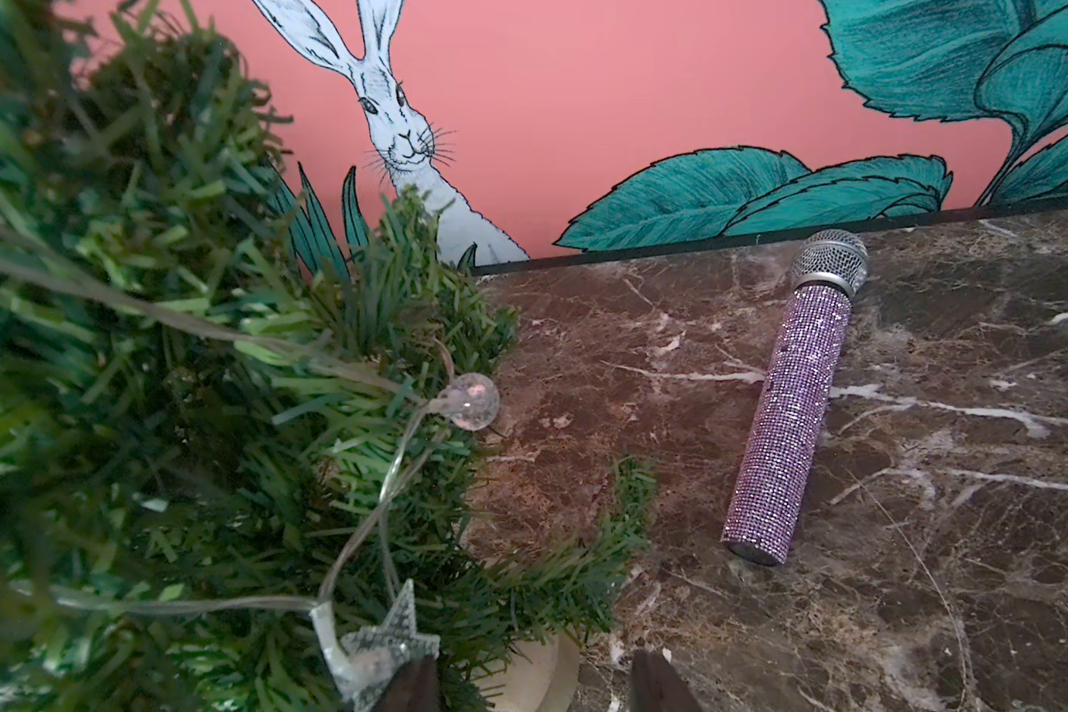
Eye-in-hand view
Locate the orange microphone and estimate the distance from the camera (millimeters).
I don't see an orange microphone.
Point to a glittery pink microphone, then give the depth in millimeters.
(788,408), 322 millimeters
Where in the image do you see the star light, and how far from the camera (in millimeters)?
(390,641), 120 millimeters
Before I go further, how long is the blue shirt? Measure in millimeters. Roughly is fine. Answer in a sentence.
I can't see the blue shirt here.
